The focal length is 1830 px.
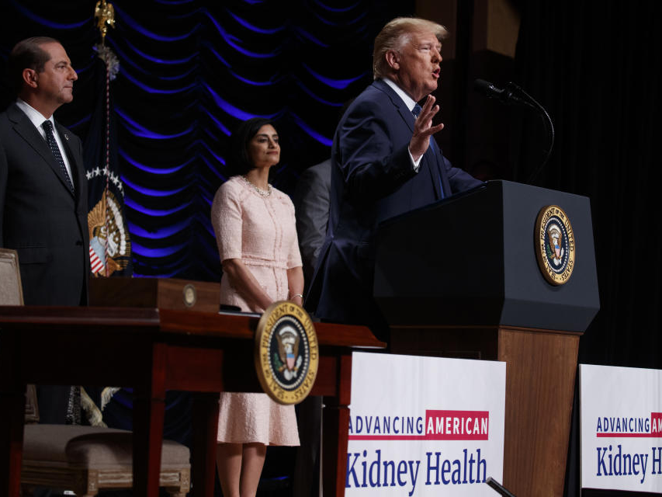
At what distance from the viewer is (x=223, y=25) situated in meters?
10.7

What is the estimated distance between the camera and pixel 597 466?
483cm

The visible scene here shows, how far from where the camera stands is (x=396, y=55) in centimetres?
500

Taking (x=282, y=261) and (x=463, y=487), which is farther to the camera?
(x=282, y=261)

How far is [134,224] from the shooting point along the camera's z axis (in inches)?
397

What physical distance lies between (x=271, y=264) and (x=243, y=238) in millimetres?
144

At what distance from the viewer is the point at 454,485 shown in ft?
13.5

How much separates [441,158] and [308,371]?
1.96m

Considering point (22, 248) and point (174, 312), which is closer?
point (174, 312)

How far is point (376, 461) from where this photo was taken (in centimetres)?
381

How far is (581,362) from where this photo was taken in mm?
9520

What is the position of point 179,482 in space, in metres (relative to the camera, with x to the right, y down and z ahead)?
(-0.32, 0.49, 3.85)

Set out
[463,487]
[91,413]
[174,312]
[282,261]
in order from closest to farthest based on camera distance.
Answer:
1. [174,312]
2. [463,487]
3. [282,261]
4. [91,413]

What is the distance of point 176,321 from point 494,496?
5.70 ft

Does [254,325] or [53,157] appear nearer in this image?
[254,325]

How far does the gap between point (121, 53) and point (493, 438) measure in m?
5.99

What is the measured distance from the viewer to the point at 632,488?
5.07 m

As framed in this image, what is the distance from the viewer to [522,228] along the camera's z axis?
4283 millimetres

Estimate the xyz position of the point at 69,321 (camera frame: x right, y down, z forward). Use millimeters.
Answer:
(-392, 109, 2737)

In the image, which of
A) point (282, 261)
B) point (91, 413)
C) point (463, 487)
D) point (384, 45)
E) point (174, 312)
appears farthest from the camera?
point (91, 413)

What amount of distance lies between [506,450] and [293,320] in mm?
1402

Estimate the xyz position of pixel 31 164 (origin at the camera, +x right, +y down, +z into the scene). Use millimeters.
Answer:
(-903, -254, 5501)

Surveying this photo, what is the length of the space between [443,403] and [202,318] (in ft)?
4.61
